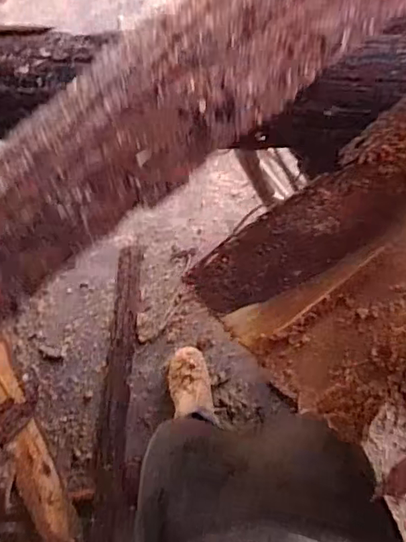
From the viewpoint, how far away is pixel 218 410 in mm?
1316

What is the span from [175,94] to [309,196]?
0.488 feet

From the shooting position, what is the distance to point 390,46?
43.3 centimetres

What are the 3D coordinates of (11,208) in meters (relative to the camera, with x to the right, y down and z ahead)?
(-0.116, -0.038, 0.313)

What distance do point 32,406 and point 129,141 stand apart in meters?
1.14

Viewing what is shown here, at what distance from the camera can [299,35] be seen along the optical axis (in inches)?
13.41

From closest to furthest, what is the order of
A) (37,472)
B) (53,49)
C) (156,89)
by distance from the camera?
(156,89) < (53,49) < (37,472)

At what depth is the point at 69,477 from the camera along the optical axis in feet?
4.24

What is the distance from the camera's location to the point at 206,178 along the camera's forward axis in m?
1.34

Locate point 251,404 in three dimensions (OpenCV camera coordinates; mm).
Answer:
(120, 330, 1301)

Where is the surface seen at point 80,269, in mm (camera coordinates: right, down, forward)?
(-310, -3, 1307)

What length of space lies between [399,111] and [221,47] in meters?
0.17

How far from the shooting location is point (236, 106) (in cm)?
33.5

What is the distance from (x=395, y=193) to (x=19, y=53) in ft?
1.03

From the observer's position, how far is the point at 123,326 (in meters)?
1.31

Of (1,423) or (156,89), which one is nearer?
(156,89)

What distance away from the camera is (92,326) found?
1316mm

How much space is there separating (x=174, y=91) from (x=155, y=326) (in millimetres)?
1032

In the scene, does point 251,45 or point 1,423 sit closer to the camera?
point 251,45

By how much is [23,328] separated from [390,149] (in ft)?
3.60

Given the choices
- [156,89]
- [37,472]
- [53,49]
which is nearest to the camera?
[156,89]

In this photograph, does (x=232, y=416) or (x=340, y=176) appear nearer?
(x=340, y=176)

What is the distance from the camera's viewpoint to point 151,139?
1.067ft
